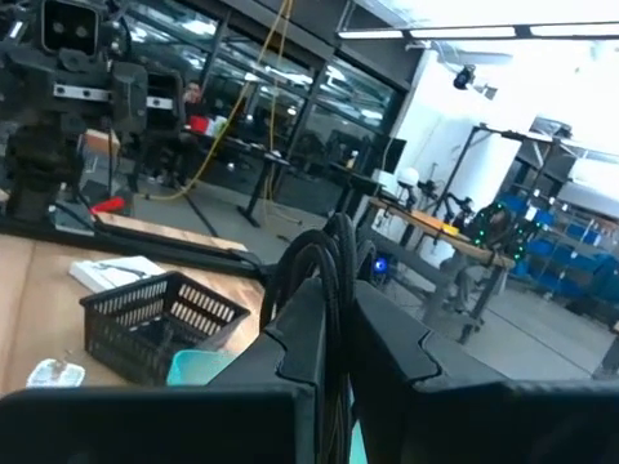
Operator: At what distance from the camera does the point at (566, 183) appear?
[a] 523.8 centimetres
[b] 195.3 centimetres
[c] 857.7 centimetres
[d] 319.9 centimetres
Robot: [a]
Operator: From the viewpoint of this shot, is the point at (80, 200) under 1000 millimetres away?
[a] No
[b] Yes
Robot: [b]
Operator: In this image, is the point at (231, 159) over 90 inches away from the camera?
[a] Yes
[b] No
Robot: [a]
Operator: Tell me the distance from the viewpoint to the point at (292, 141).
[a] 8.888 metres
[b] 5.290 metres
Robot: [b]
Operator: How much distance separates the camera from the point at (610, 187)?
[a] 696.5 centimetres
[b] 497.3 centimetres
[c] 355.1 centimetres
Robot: [b]
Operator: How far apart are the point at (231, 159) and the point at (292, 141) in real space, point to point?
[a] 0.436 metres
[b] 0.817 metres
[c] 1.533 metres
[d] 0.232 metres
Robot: [b]
